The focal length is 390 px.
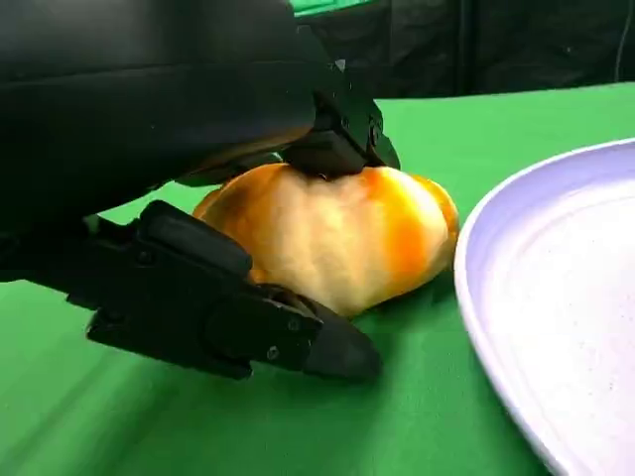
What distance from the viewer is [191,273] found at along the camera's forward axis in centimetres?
7.9

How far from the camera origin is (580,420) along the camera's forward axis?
0.292ft

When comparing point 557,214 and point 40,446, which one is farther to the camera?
point 557,214

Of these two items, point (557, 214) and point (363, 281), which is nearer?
point (363, 281)

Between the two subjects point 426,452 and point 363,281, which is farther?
point 363,281

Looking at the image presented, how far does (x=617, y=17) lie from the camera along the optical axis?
1.855 feet

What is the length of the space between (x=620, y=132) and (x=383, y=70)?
517mm

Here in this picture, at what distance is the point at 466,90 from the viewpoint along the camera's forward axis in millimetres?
660

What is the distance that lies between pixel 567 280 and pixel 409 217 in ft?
0.193

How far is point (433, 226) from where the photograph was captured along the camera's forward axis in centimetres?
12.3

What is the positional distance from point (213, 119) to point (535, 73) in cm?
70.8

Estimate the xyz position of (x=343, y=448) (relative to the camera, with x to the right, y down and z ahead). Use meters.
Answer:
(0.005, 0.051, 0.095)

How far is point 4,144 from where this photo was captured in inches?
1.95

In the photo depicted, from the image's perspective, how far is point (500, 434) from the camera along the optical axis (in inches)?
3.58

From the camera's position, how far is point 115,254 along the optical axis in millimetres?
73

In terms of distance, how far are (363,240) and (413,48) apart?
0.647m

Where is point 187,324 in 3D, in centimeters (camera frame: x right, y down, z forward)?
(-2.8, 1.8, 8.0)
